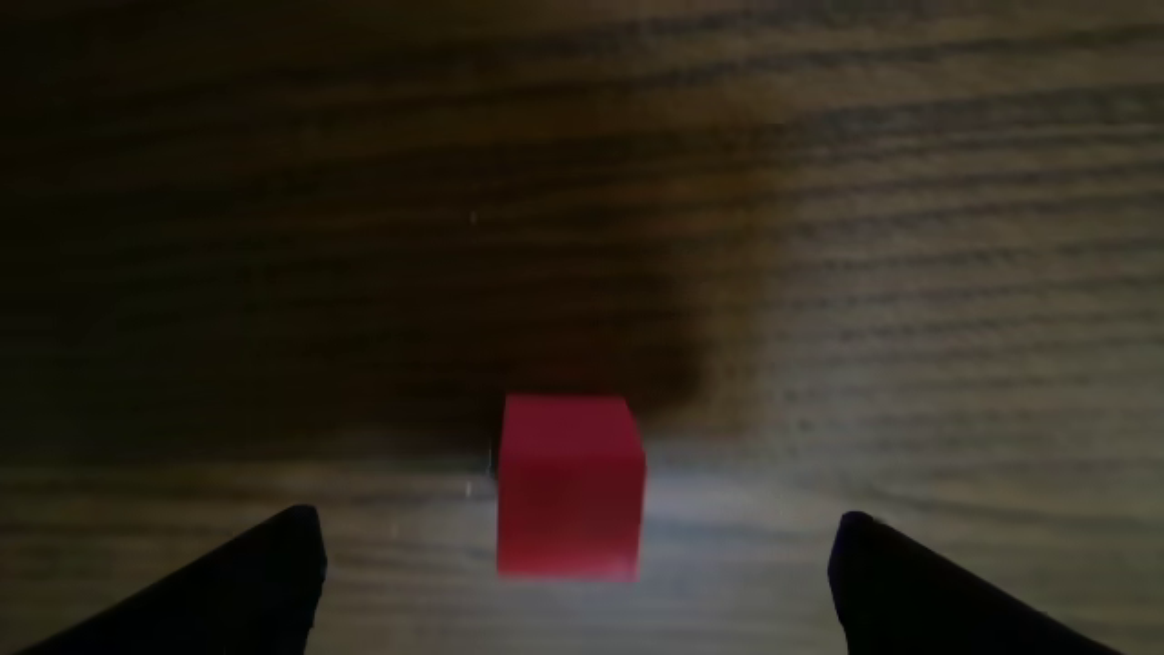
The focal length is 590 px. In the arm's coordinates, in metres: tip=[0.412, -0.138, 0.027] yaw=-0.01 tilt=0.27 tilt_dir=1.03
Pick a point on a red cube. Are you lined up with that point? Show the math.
Red cube: pixel (571, 464)
Where the gripper would land: (568, 531)
Gap right in the picture ≈ 0.001 m
Gap up in the picture ≈ 0.012 m
Picture right, in the arm's axes = (cos(yaw), sin(yaw)) = (cos(-0.01), sin(-0.01)) = (1.000, -0.010)
Picture up, in the arm's axes = (-sin(yaw), cos(yaw)) = (0.010, 1.000)
Move = gap right × picture right + gap up × picture up = 0.001 × (1.000, -0.010) + 0.012 × (0.010, 1.000) = (0.001, 0.012) m
New position = tip + move = (0.412, -0.138) + (0.001, 0.012) = (0.413, -0.126) m
Distance to move = √(0.001² + 0.012²) = 0.012 m
Lined up (within 0.02 m)? 0.012 < 0.02, so yes
